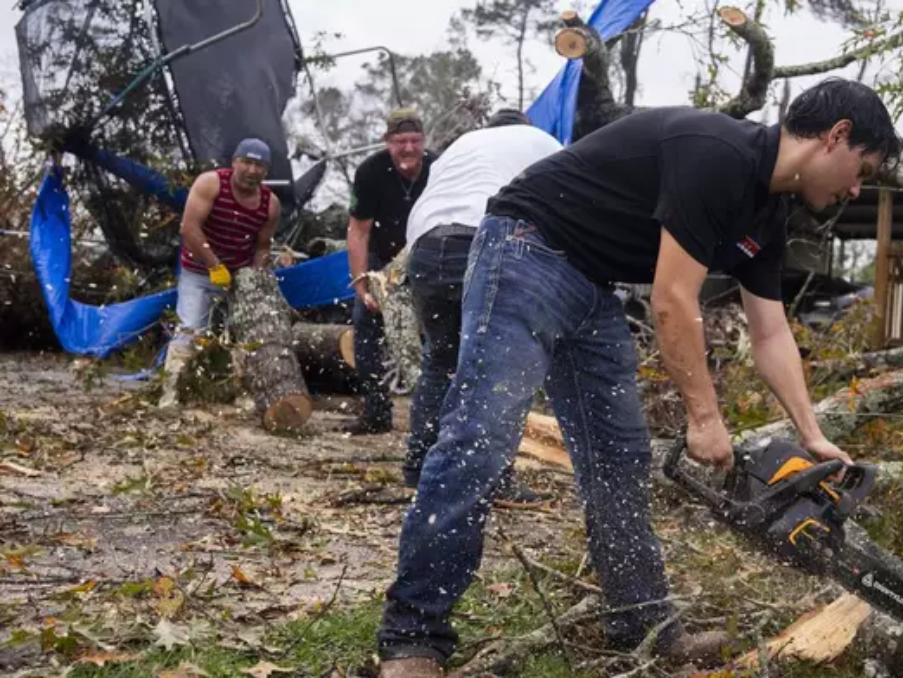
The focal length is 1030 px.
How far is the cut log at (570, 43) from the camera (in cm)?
567.2
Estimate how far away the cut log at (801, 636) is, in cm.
263.3
